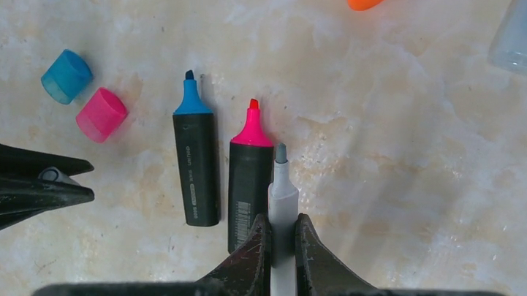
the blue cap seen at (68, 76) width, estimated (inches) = 1.4
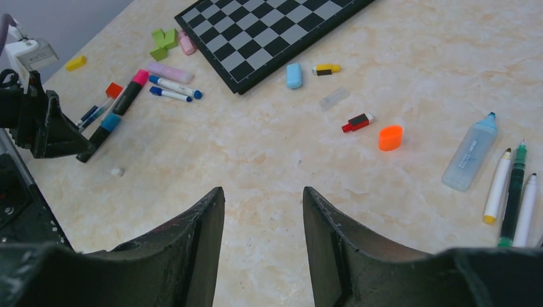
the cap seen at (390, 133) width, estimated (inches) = 1.0
